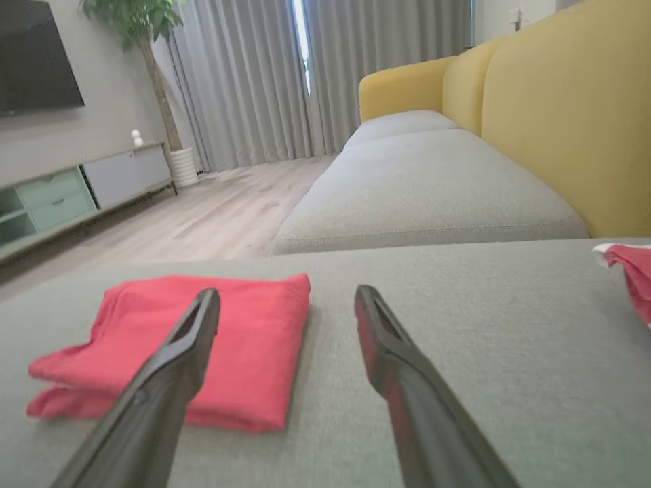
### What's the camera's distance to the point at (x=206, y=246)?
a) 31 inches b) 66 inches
b)

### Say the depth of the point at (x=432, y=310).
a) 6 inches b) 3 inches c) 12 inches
c)

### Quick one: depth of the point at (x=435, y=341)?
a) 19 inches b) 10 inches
b)

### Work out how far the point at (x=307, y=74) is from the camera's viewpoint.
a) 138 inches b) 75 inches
a)

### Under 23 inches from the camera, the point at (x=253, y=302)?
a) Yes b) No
a)

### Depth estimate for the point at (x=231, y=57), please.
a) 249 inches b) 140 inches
b)

